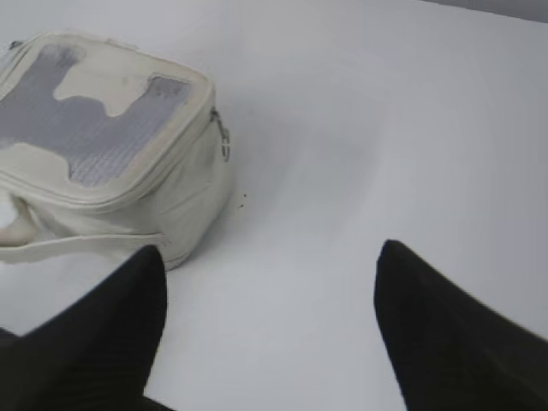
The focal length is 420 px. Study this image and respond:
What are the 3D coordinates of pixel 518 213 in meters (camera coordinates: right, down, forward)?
(0.226, 0.022, 0.395)

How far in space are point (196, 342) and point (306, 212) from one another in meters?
0.154

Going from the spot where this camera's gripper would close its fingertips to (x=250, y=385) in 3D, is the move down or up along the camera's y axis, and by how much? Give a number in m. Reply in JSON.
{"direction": "down", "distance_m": 0.132}

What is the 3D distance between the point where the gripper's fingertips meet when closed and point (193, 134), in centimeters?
21.1

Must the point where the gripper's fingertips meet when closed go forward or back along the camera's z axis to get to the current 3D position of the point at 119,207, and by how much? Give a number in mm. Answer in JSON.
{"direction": "forward", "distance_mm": 158}

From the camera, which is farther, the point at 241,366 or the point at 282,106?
the point at 282,106

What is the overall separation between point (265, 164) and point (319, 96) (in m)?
0.109

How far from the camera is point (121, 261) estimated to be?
379 mm

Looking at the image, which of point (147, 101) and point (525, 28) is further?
point (525, 28)

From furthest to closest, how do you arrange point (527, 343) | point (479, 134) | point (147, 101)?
point (479, 134), point (147, 101), point (527, 343)

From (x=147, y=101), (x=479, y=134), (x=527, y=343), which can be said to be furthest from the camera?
(x=479, y=134)

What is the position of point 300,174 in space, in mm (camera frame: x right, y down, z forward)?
(26, -16, 430)

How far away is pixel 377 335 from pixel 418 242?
0.093 meters

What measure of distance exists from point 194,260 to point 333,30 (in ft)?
1.110

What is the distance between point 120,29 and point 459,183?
1.510 ft

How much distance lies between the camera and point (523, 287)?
0.362m

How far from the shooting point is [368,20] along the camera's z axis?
1.767 feet

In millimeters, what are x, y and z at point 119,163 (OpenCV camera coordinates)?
(-106, -18, 285)

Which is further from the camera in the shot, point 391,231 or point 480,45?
point 480,45

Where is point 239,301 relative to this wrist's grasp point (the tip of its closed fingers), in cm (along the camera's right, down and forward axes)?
(-3.1, 7.3, 25.0)

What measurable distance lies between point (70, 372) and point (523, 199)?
42.8 cm

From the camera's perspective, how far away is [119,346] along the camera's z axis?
88 millimetres

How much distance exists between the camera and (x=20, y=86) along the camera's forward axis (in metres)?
0.335

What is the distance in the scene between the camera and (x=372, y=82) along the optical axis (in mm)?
485

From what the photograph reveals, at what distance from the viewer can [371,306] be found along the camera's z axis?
1.185 feet

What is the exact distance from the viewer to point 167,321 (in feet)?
1.206

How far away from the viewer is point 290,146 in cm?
44.9
